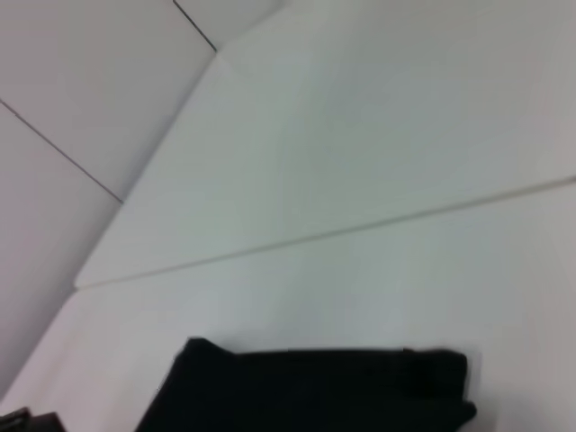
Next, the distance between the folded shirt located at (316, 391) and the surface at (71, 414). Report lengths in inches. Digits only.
13.1
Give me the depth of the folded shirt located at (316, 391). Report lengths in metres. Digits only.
0.357
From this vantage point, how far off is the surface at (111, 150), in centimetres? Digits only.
94.0
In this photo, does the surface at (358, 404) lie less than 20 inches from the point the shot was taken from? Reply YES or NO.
YES
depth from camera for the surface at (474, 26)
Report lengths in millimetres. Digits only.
544
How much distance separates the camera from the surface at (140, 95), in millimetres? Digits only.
994
